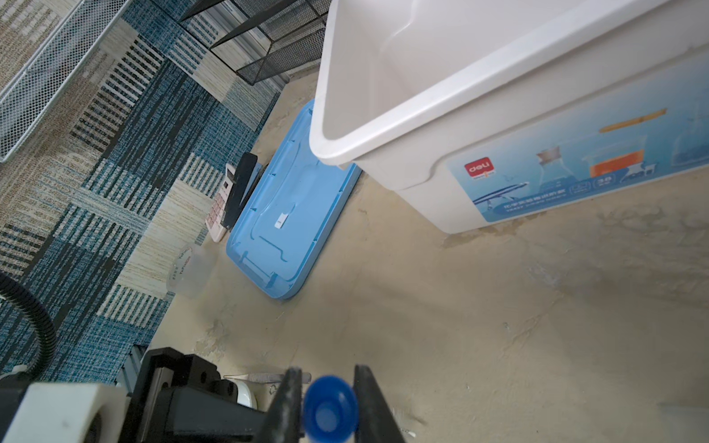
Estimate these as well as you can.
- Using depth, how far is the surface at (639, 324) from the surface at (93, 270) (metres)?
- 0.826 metres
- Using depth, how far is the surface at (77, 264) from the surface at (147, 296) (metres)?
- 0.151 metres
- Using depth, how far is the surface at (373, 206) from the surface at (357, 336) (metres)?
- 0.150 metres
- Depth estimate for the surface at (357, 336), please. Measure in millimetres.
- 326 millimetres
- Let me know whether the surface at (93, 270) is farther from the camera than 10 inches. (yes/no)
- Yes
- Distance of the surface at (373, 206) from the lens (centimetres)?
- 39.4 centimetres
